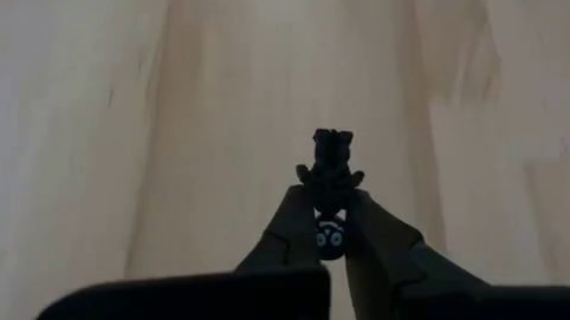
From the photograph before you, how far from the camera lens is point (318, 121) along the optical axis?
7.51 inches

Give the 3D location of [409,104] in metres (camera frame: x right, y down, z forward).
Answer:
(0.066, -0.029, 0.196)

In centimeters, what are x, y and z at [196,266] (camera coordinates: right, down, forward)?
(-3.6, 4.4, 16.5)

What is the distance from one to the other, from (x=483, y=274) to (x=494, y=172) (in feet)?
0.17

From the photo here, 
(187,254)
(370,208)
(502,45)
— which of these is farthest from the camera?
(502,45)

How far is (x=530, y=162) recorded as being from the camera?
0.611ft

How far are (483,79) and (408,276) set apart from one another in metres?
0.18

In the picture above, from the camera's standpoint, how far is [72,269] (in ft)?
0.54

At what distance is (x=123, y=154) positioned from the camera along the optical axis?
18.2cm

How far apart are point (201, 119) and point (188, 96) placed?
1.5 cm

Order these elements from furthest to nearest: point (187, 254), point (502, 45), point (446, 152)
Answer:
point (502, 45)
point (446, 152)
point (187, 254)

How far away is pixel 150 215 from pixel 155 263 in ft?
0.07

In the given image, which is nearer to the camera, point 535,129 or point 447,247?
point 447,247

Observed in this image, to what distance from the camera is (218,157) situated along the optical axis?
183mm

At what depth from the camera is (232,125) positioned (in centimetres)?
18.9

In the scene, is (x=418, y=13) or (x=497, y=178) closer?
(x=497, y=178)

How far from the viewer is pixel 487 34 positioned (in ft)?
0.71

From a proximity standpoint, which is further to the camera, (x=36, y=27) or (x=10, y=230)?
(x=36, y=27)

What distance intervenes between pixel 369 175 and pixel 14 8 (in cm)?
20.4

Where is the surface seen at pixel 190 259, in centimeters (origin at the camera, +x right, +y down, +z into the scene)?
(-3.9, 4.2, 16.6)

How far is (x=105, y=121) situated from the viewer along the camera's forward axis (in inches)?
7.38

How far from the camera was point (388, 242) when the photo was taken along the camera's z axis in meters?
0.07

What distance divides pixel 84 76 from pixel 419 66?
17.4cm
